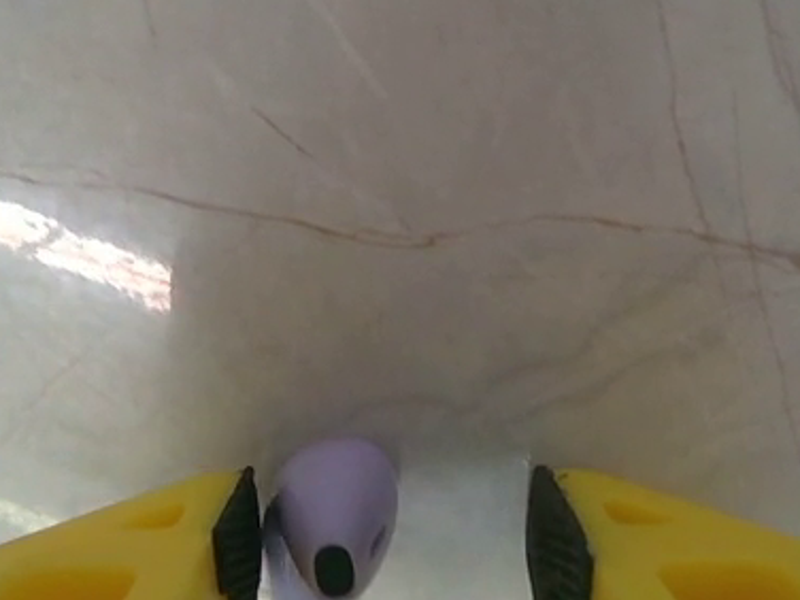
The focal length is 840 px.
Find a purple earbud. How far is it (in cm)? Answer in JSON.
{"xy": [335, 505], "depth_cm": 8.6}
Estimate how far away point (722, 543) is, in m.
0.07
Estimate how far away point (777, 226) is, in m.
0.08
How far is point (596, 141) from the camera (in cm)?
7.9
